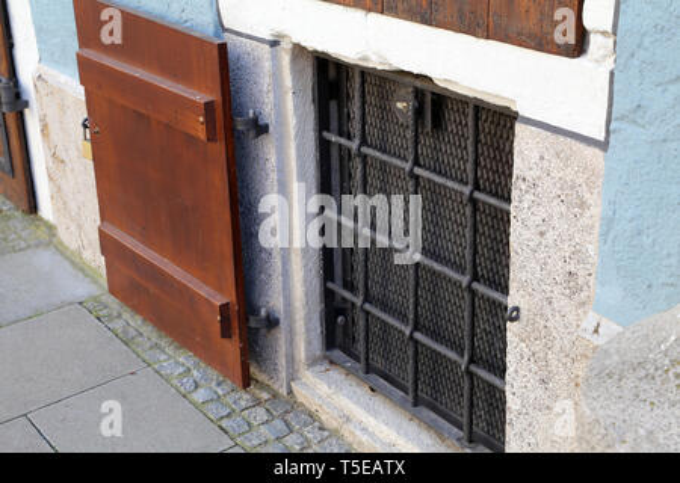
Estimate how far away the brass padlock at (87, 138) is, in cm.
560.5
